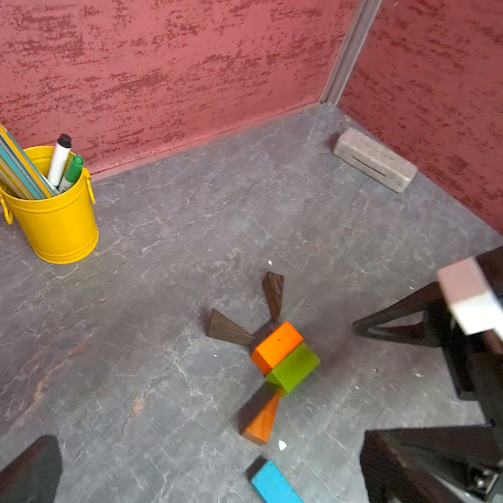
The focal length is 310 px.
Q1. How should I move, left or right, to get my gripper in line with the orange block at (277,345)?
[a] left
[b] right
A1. b

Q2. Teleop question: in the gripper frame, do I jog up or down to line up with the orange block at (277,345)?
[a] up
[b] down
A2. b

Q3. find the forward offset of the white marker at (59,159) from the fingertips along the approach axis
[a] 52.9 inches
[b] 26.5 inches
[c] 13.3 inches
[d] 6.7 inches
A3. c

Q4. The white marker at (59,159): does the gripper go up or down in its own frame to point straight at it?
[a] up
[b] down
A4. a

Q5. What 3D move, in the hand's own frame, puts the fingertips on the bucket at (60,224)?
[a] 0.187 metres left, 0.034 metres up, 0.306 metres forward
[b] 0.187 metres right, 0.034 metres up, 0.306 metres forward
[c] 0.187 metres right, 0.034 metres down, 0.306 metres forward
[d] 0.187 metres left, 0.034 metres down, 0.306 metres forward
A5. d

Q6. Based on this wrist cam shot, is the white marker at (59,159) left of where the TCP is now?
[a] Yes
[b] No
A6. a

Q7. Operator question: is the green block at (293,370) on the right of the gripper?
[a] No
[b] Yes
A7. b

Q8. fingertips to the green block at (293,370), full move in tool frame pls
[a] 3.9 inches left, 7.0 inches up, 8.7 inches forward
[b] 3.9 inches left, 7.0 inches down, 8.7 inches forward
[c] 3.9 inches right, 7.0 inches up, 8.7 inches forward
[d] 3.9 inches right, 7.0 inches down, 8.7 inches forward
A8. d

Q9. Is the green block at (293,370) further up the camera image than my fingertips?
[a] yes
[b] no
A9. a

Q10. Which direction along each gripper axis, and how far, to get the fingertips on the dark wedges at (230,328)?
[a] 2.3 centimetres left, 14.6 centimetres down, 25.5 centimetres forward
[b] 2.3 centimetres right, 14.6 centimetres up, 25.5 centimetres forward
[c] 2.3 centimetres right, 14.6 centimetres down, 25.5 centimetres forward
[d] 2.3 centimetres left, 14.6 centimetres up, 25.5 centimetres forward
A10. c

